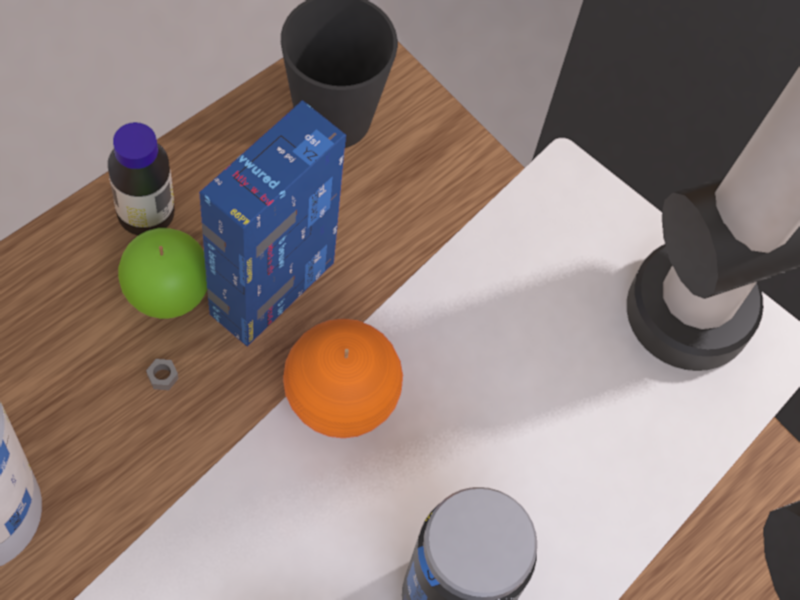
The camera sees pixel (158, 305) at a depth of 1.01 m.
Relative to the camera, the nut at (160, 366) sits at a depth of 1.02 m.
The box at (272, 221) appears at a camera distance of 0.91 m.
From the camera's viewpoint, the farther of pixel (285, 303) and the jar at (473, 549) is pixel (285, 303).
